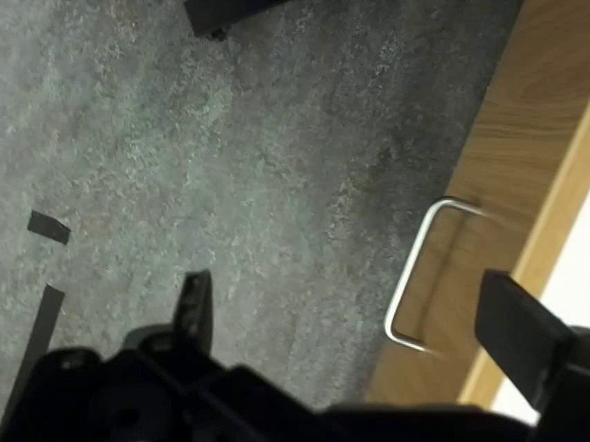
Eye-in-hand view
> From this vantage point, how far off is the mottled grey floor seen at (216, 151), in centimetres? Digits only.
110.3
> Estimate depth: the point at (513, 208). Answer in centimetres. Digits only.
30.9
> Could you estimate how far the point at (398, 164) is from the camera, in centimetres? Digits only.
110.8
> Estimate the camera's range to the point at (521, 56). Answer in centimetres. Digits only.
38.0
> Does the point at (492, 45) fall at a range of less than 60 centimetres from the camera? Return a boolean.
false
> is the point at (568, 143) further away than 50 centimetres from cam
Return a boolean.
false
